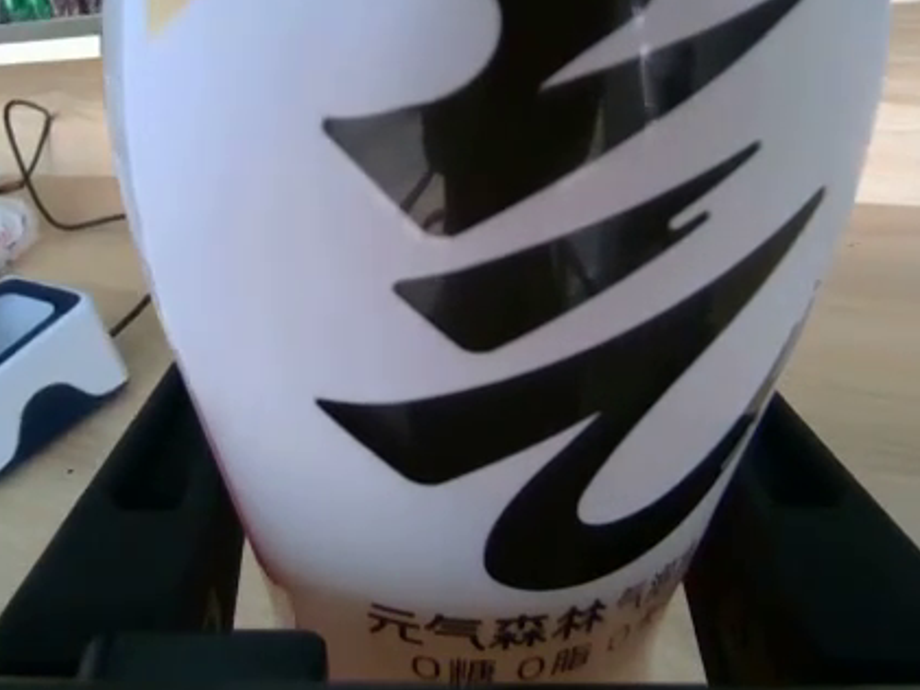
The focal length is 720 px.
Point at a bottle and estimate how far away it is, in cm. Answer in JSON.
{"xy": [490, 145], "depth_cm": 5.2}
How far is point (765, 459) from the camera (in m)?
0.091
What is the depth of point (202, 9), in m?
0.052
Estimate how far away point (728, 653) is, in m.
0.086
